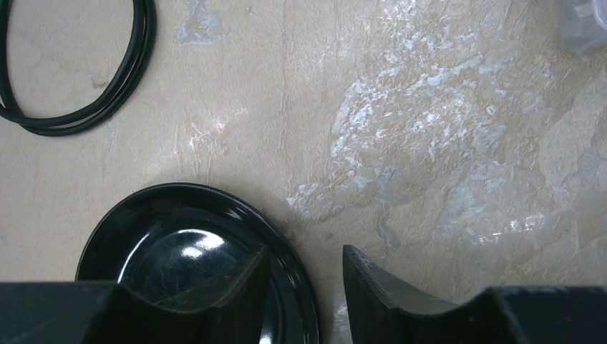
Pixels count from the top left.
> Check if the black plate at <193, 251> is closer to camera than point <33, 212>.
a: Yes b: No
a: Yes
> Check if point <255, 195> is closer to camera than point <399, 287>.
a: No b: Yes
a: No
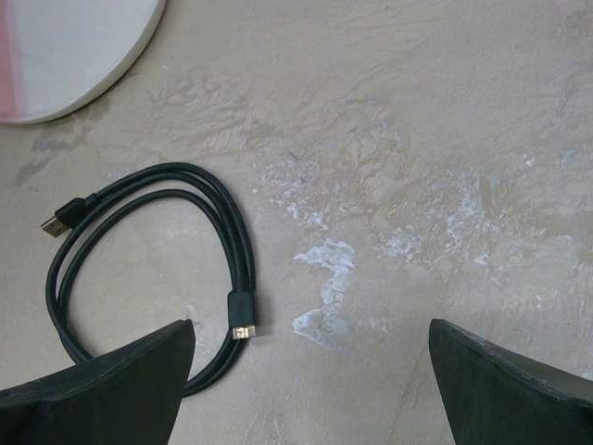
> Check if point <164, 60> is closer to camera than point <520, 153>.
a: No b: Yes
a: No
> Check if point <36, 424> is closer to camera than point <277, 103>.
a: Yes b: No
a: Yes
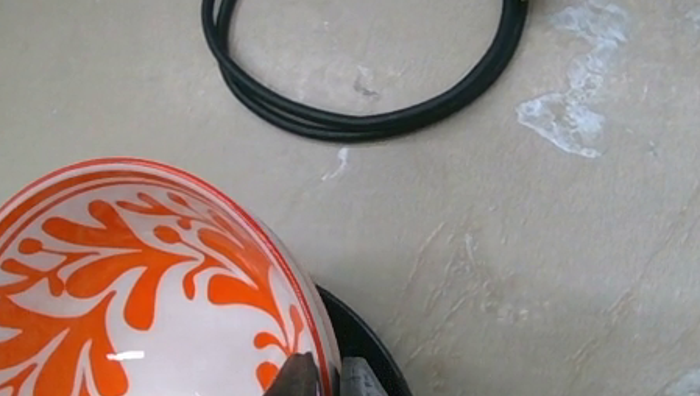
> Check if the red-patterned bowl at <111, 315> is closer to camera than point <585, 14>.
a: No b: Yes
b: Yes
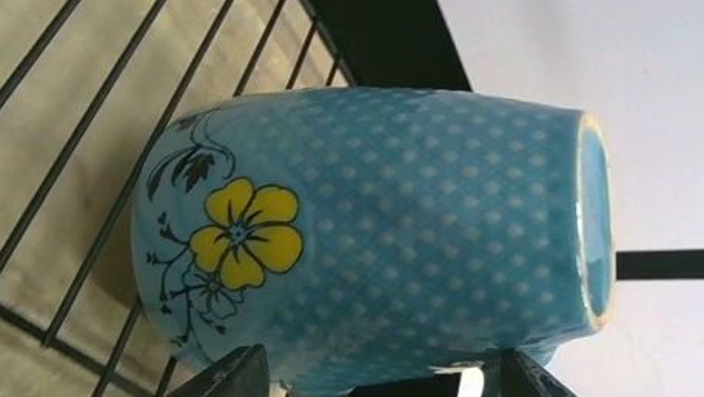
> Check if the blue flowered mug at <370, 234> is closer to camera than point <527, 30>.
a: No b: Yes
b: Yes
